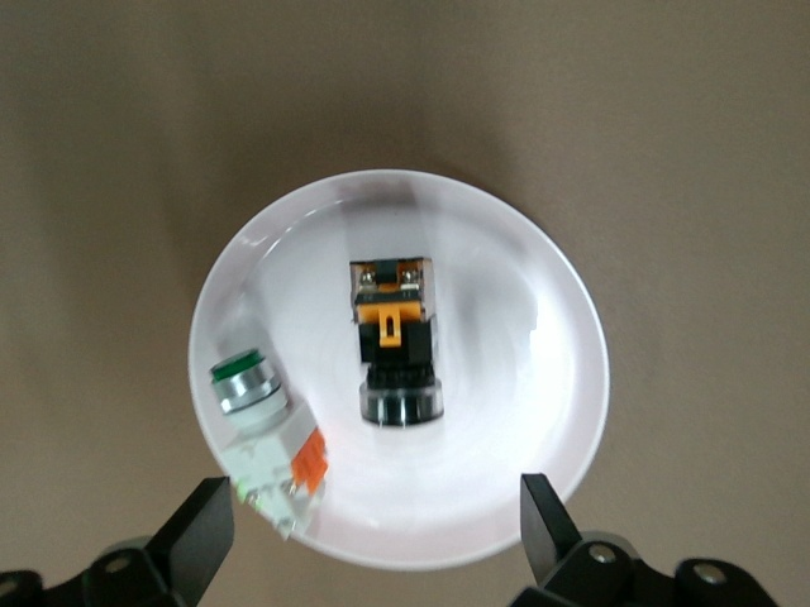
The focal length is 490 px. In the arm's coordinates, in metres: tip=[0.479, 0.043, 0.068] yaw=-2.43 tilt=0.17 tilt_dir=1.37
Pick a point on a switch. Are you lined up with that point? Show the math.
Switch: at (394, 343)
Spot straight below the gripper: (403, 399)
Offset right in the picture ≈ 0.003 m
Offset up in the picture ≈ 0.041 m
Picture right, in the arm's axes = (cos(yaw), sin(yaw)) = (cos(-2.43), sin(-2.43)) = (-0.757, -0.653)
Picture up, in the arm's axes = (-sin(yaw), cos(yaw)) = (0.653, -0.757)
Move = offset right × picture right + offset up × picture up = 0.003 × (-0.757, -0.653) + 0.041 × (0.653, -0.757) = (0.025, -0.033) m
Target = tip + move = (0.479, 0.043) + (0.025, -0.033) = (0.504, 0.010) m
Length of the move = √(0.025² + (-0.033)²) = 0.041 m
Lined up (within 0.02 m)? 0.041 ≥ 0.02, so no
